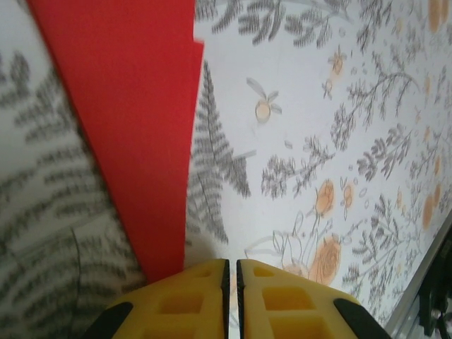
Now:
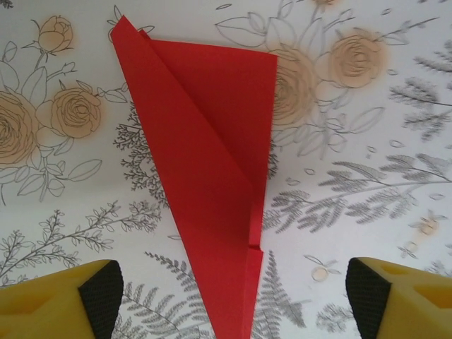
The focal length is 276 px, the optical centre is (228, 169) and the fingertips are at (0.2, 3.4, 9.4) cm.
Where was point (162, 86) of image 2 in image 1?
out of view
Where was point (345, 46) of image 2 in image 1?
out of view
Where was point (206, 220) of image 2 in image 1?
out of view
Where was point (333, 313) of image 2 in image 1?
[276, 171]
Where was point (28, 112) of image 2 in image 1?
out of view
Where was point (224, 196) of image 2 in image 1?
out of view
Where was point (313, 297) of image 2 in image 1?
[258, 147]
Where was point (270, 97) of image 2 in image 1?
out of view
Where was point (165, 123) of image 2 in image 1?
out of view
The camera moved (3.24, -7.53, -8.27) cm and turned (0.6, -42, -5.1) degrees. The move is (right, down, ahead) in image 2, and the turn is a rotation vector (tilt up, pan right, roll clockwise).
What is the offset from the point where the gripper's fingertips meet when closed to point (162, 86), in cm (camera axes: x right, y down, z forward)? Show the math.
In image 1: out of view, so can't triangulate
Depth by eye: about 13.4 cm
Right of the camera = (x - centre x) * depth / focal length = (162 - 228) * 13.4 / 276 = -3.2 cm
Down from the camera = (y - centre y) * depth / focal length = (86 - 169) * 13.4 / 276 = -4.0 cm
Offset = (right, down, depth) - fingertips = (-3.2, -4.0, 13.4) - (0.2, 3.4, 9.4) = (-3.4, -7.4, 4.0) cm
Between the fingers? no
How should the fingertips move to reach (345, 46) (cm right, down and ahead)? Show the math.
In image 1: out of view, so can't triangulate
Depth by eye: about 13.9 cm
Right of the camera: about 6.0 cm
Down from the camera: about -6.3 cm
Offset = (right, down, depth) - fingertips = (6.0, -6.3, 13.9) - (0.2, 3.4, 9.4) = (5.8, -9.7, 4.5) cm
Between the fingers? no
